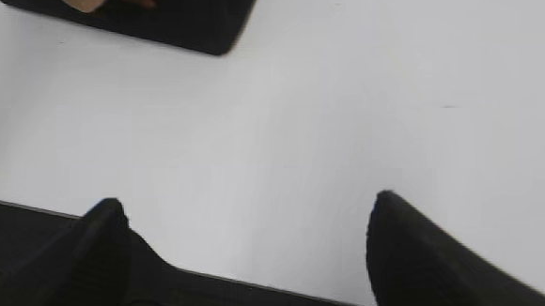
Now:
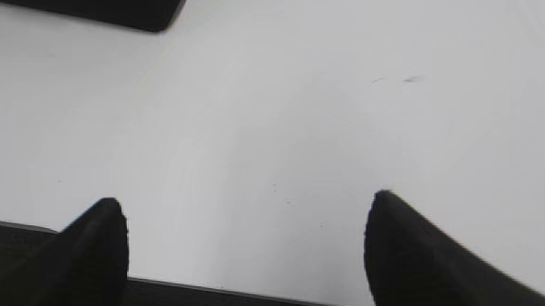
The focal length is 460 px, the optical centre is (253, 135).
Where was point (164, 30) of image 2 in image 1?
[226, 54]
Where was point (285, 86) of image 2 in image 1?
[332, 108]
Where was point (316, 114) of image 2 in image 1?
[359, 134]
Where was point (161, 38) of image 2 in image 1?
[222, 61]
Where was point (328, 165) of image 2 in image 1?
[369, 182]
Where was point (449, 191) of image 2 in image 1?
[481, 211]
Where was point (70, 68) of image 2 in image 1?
[144, 86]
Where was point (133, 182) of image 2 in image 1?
[197, 189]
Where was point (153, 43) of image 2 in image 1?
[216, 65]
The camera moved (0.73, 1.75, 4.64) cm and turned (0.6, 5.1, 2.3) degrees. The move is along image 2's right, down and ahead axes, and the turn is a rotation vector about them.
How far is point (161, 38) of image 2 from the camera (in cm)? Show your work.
Match in image 1: (222, 61)
Lens distortion: small
Corrected for the turn = (222, 61) rotated by (-0.6, -5.1, -2.3) degrees = (178, 67)
Parallax in y = 67 - 38 = 29 px
Pixels from centre = 67 - 135 = -68 px
Depth = (focal length * move down - pixels from centre * move ahead) / parallax = (460 * 1.75 - (-68) * 4.64) / 29 = (805 - (-315.52)) / 29 = 1120.52 / 29 = 38.6 cm
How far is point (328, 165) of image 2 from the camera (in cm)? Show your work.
Match in image 1: (369, 182)
Lens distortion: small
Corrected for the turn = (369, 182) rotated by (-0.6, -5.1, -2.3) degrees = (328, 182)
Parallax in y = 182 - 165 = 17 px
Pixels from centre = 182 - 135 = 47 px
Depth = (focal length * move down - pixels from centre * move ahead) / parallax = (460 * 1.75 - 47 * 4.64) / 17 = (805 - 218.08) / 17 = 586.92 / 17 = 34.5 cm
